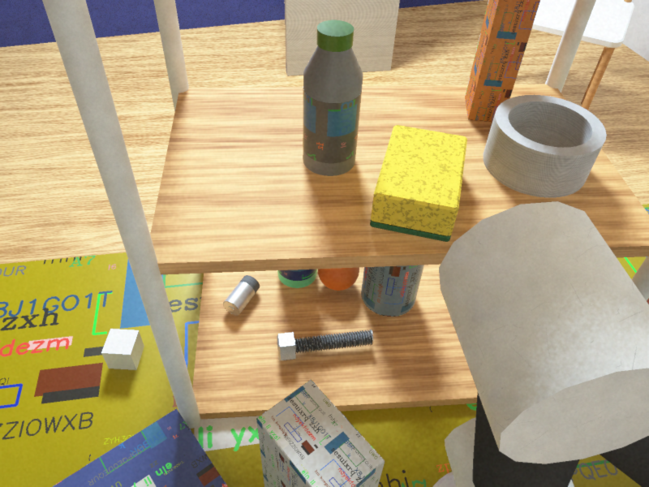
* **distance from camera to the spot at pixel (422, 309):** 72.9 centimeters
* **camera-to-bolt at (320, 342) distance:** 66.1 centimeters
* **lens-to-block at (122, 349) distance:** 64.7 centimeters
